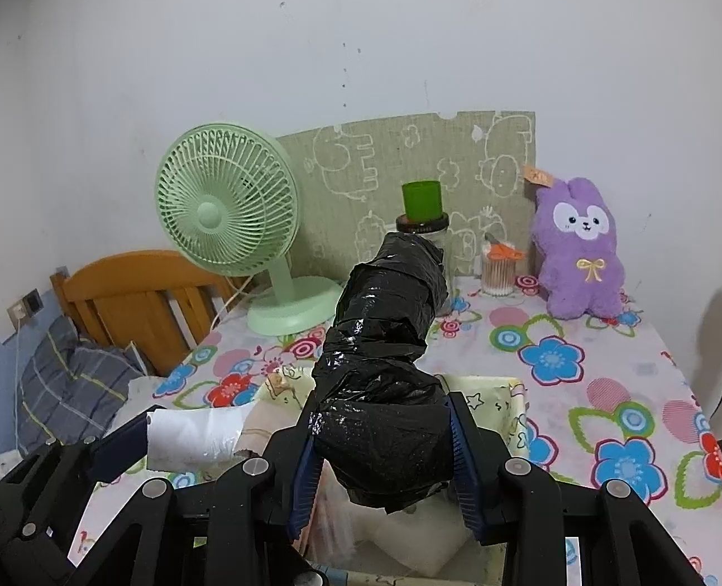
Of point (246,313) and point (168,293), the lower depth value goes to point (246,313).
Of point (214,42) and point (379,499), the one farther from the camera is point (214,42).
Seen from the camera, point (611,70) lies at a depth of 354 mm.
